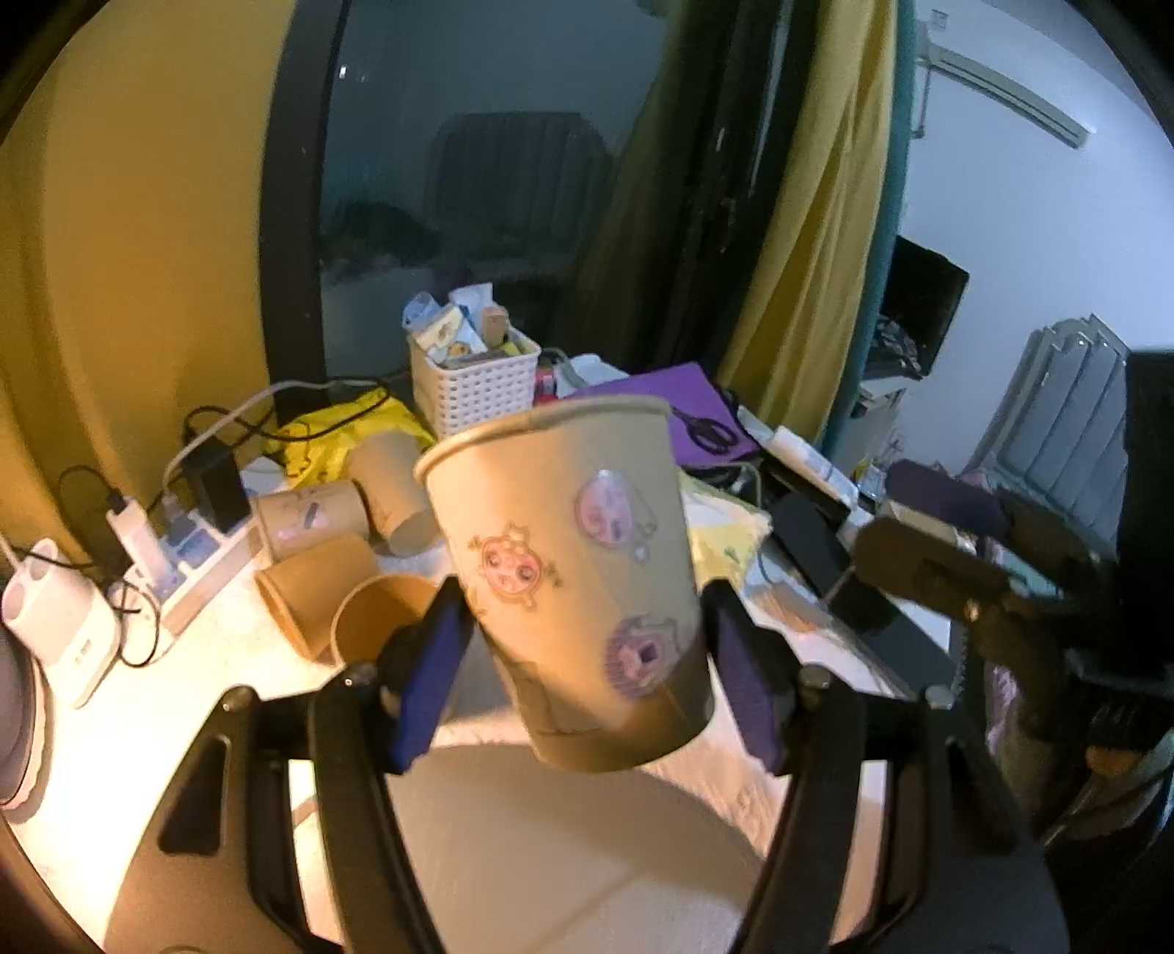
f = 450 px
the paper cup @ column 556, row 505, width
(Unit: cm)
5.1

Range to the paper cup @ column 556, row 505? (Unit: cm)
8.8

